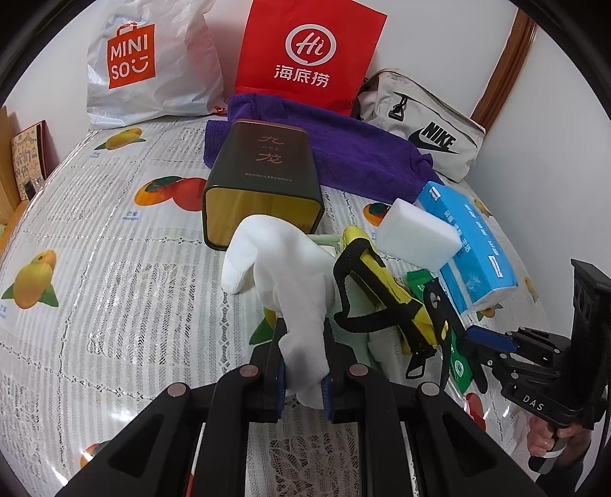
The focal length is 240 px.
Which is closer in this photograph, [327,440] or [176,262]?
[327,440]

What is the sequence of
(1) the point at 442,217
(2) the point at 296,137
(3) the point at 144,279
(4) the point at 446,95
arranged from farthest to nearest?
(4) the point at 446,95 → (1) the point at 442,217 → (2) the point at 296,137 → (3) the point at 144,279

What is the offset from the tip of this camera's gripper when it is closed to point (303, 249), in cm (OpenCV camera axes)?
(0.1, -4.4, 0.1)

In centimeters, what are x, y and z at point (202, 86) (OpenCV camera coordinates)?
(-15.7, -28.3, 26.4)

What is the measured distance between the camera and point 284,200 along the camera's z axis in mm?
143

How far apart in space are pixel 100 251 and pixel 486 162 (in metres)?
0.930

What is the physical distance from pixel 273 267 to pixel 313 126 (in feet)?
1.174

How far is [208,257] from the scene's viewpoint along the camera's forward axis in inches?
6.72

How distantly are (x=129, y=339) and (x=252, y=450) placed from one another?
4.03 inches

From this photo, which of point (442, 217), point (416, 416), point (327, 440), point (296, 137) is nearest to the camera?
point (416, 416)

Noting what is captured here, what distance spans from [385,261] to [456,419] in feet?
0.603

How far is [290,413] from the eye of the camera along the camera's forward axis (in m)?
0.120

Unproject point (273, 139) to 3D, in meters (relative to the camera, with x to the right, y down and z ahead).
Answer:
(-0.023, -0.107, 0.178)

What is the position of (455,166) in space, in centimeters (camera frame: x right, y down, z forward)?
(36.6, -23.7, 43.5)

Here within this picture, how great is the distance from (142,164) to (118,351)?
0.215 metres

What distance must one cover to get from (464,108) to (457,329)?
74.8 cm

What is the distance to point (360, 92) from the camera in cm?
41.2

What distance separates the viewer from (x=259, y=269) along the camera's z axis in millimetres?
119

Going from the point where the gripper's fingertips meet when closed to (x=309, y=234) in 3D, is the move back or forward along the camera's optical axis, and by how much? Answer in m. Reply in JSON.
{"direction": "forward", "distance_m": 0.043}

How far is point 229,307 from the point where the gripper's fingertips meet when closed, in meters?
0.054

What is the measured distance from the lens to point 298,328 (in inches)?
3.88

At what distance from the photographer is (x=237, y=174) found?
0.139 meters

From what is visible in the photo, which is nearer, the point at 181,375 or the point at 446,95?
the point at 181,375

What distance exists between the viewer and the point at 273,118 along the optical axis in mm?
350

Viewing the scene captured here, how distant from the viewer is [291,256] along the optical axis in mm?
124

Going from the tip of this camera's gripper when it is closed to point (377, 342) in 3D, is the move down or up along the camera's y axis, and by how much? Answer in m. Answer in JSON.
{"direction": "down", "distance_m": 0.019}

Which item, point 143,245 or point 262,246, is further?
point 143,245
